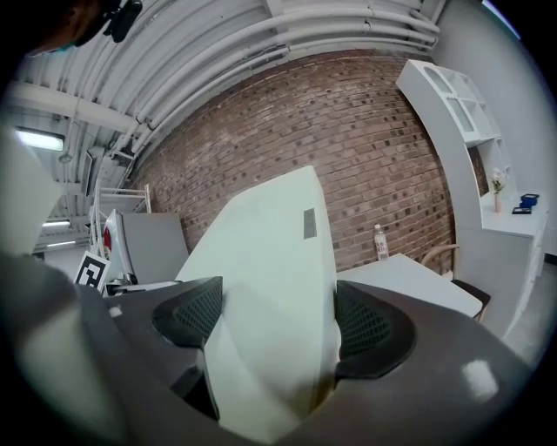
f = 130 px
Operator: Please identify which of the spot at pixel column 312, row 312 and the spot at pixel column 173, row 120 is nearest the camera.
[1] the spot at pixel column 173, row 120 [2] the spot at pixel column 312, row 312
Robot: 2
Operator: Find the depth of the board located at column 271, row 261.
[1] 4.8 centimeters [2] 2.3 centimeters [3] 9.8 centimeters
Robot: 3
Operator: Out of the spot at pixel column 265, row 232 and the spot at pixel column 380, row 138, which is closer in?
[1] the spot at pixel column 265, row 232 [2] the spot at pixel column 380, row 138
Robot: 1
